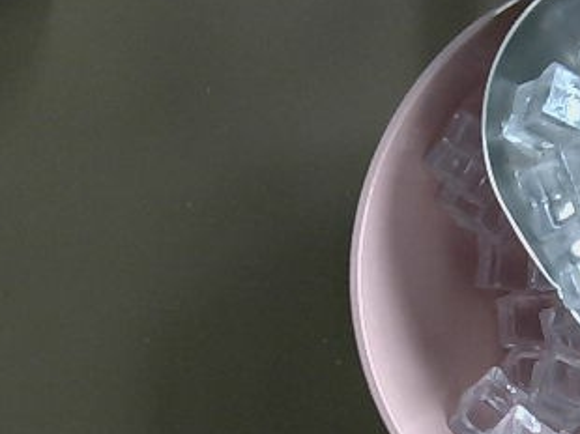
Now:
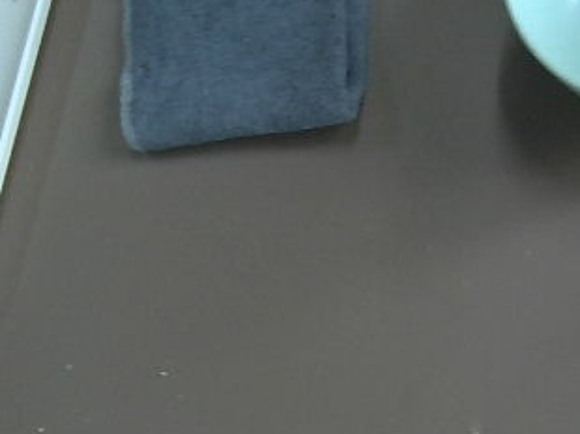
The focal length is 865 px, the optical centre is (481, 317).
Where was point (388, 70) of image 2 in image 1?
out of view
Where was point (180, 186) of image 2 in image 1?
out of view
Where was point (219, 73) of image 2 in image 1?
out of view
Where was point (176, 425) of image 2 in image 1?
out of view
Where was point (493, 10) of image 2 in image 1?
out of view
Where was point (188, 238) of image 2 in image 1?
out of view
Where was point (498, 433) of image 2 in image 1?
out of view
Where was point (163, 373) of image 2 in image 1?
out of view
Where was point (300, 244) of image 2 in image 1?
out of view
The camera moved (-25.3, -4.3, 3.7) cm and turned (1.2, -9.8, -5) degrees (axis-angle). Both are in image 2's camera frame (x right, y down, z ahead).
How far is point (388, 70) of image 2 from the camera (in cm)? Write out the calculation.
Match in image 1: out of view, so can't triangulate
Depth ≈ 41.8 cm
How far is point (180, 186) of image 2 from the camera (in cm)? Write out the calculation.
Match in image 1: out of view, so can't triangulate
Depth ≈ 43.4 cm
